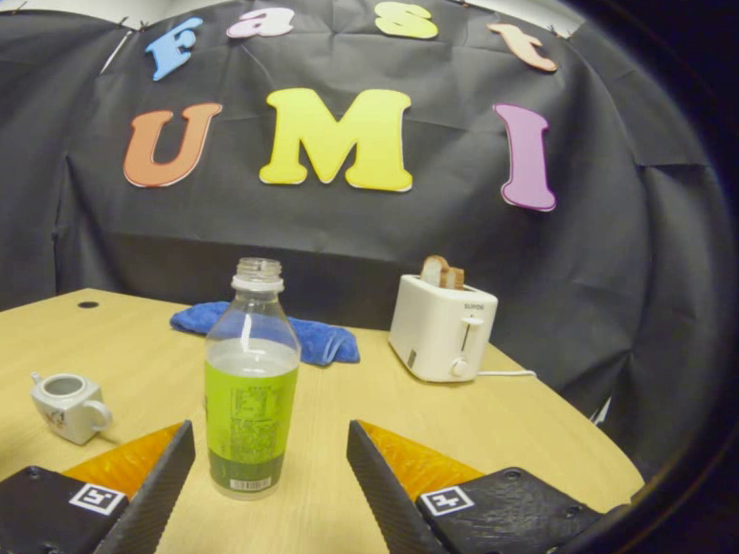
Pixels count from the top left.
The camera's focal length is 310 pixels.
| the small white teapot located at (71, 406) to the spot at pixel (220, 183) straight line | 72.8 cm. |
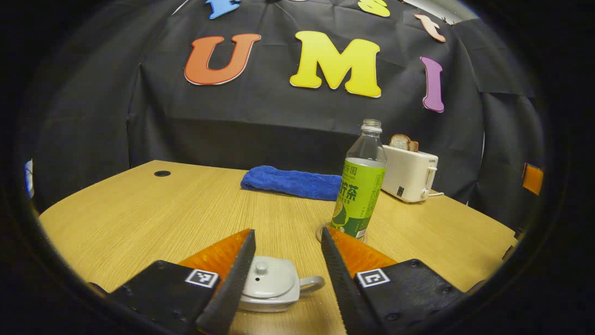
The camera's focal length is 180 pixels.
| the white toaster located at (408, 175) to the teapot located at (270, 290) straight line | 43.3 cm. |
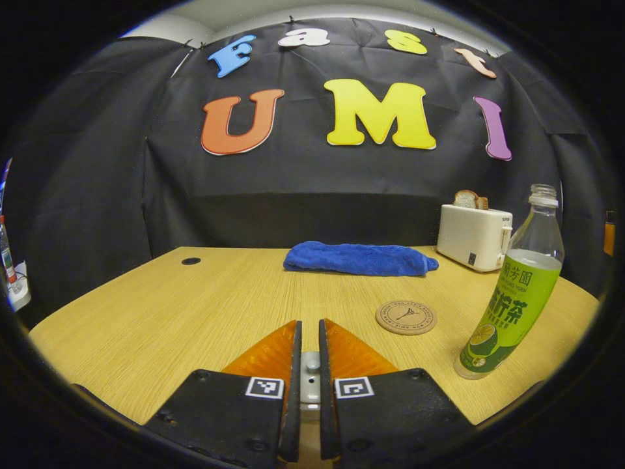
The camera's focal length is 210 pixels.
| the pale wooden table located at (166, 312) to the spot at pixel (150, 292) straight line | 9.6 cm. |
